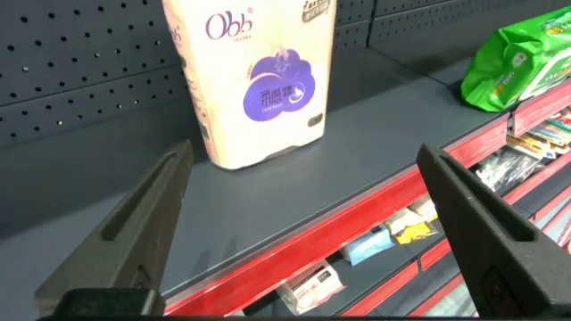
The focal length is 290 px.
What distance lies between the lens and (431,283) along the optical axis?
1.022 meters

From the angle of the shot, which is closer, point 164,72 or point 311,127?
point 311,127

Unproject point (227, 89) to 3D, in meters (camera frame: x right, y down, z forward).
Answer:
(-0.054, -0.076, 0.286)

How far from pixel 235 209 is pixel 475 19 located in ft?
2.721

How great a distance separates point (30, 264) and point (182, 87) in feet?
1.001

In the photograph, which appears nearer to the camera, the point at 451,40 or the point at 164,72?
the point at 164,72

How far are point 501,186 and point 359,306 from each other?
0.550 metres

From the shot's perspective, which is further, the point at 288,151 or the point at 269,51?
the point at 288,151

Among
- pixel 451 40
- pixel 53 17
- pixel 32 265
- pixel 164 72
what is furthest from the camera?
pixel 451 40

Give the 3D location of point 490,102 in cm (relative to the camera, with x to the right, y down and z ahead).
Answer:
(30.9, -9.5, 42.1)

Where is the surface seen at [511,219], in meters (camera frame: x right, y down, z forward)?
(0.064, 0.015, 0.079)

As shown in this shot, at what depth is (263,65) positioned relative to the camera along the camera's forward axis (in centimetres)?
28.6

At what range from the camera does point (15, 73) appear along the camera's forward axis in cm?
37.1

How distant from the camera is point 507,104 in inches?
16.28

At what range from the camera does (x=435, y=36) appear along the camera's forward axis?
2.167ft

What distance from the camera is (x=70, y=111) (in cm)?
41.9

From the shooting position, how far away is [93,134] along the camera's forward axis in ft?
1.388

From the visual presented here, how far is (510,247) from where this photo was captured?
0.070 m

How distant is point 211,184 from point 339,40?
429 millimetres

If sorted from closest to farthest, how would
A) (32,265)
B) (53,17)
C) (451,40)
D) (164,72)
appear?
(32,265), (53,17), (164,72), (451,40)

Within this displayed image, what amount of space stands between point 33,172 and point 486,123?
62.7 centimetres

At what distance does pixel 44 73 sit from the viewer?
384 millimetres

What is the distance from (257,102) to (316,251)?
0.561 ft
